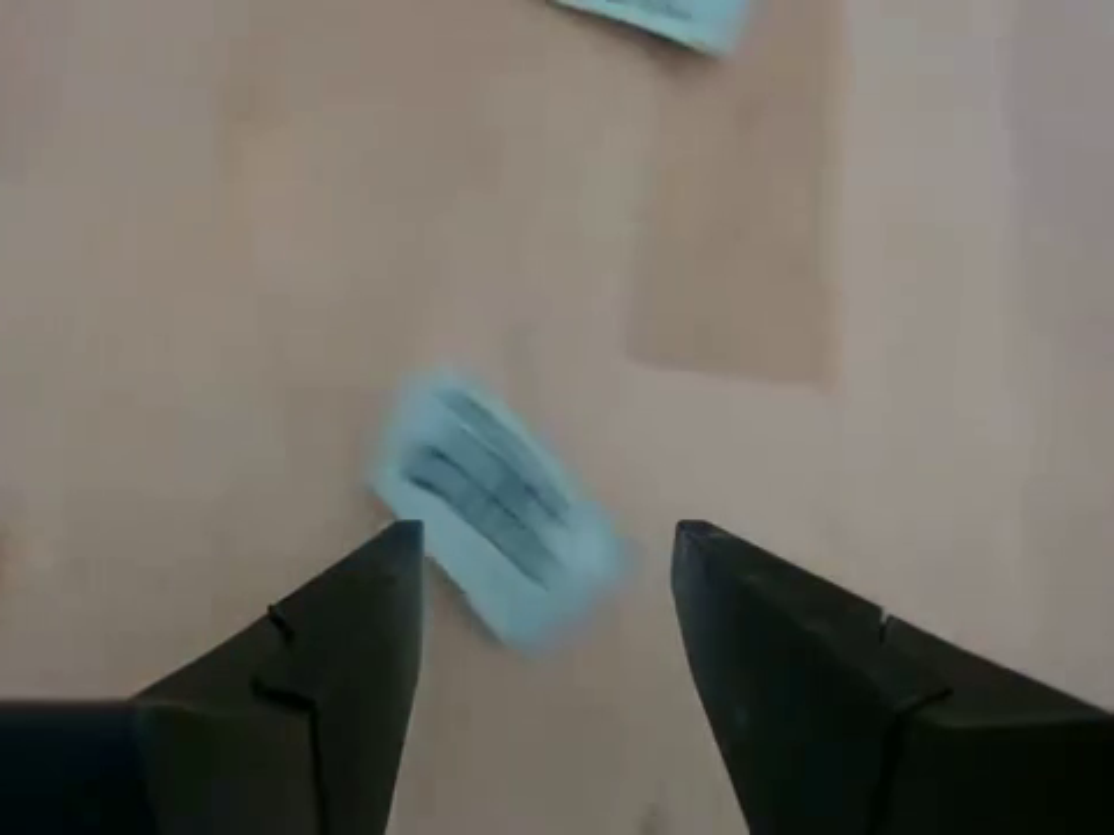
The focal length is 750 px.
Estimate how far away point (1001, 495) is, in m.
0.16
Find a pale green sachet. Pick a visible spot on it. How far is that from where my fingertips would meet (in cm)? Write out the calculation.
Where the fingertips would meet: at (547, 550), depth: about 10.9 cm
Pale green sachet: at (495, 492), depth: about 14.3 cm
Ahead = object depth - fingertip depth = 14.3 - 10.9 = 3.4 cm
Right of the fingertips: about -0.7 cm
Down from the fingertips: about -0.5 cm
Distance = sqrt(ahead^2 + right^2 + down^2) = sqrt(3.4^2 + (-0.7)^2 + (-0.5)^2) = 3.5 cm
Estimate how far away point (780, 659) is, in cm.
7.6
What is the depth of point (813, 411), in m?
0.16
